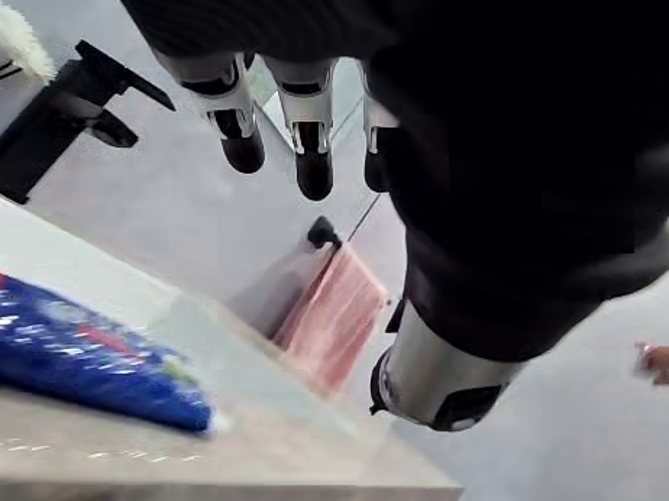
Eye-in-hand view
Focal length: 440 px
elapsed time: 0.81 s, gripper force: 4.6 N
Give me the depth of the pink towel at pixel x=333, y=317. Answer: 87.9cm.
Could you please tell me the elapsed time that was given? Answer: The elapsed time given is 0.81 s.
In terms of depth, which comes first from the camera: point x=113, y=226 or point x=241, y=481? Answer: Point x=241, y=481.
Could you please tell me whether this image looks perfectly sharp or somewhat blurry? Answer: Somewhat blurry
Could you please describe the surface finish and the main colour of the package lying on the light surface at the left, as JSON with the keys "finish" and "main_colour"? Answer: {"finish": "shiny", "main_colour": "blue"}
For this image, is the camera closer to point x=241, y=243 or not, when compared with point x=275, y=465? (Y/N) Answer: N.
Quick one: depth of point x=362, y=213? Answer: 93.2cm.
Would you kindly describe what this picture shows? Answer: A black and silver robotic hand reaches over a pale floor, with a hanging pink cloth and a shiny blue package on a light surface nearby.
